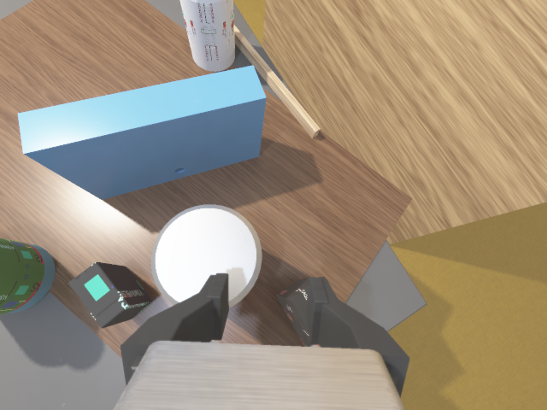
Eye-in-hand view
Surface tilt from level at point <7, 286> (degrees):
90
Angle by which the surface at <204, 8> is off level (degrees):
90
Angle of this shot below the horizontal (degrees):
73
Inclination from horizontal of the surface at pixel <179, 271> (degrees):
0
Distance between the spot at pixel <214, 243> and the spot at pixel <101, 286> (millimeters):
109
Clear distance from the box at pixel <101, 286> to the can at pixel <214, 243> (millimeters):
36
